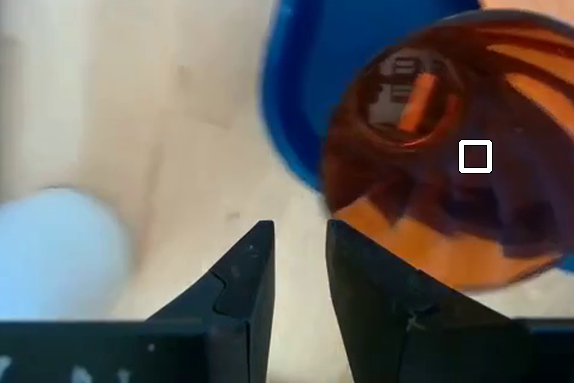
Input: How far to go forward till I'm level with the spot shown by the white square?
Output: 16 mm.
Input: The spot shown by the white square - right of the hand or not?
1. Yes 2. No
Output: 1
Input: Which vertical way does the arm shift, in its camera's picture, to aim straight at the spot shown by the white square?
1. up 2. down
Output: 1
